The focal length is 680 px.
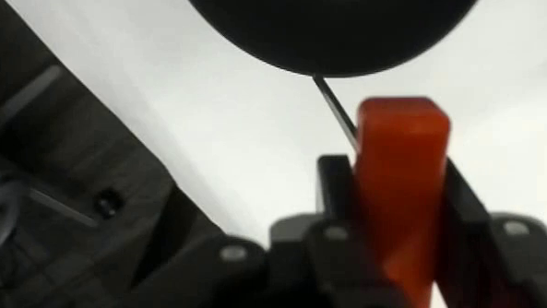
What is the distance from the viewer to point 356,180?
0.149 meters

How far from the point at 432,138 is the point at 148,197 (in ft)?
4.812

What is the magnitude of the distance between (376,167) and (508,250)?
0.037 meters

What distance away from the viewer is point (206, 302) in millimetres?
106

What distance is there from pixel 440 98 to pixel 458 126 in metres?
0.023

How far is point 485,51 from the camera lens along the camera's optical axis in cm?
41.1

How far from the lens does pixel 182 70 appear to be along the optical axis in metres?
0.485

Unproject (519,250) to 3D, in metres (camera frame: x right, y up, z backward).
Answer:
(0.043, -0.017, -0.117)

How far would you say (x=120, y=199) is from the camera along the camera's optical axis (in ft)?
5.220

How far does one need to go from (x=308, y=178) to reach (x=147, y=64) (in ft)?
0.465

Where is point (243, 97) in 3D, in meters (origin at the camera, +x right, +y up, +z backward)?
(-0.021, 0.040, -0.481)

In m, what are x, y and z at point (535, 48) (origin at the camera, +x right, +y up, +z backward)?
(0.155, 0.062, -0.401)

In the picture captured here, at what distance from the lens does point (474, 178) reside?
17.62 inches

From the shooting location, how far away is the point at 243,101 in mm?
482

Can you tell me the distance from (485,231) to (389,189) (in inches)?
0.99

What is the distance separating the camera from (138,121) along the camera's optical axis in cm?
51.6

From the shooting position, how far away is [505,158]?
0.434 metres
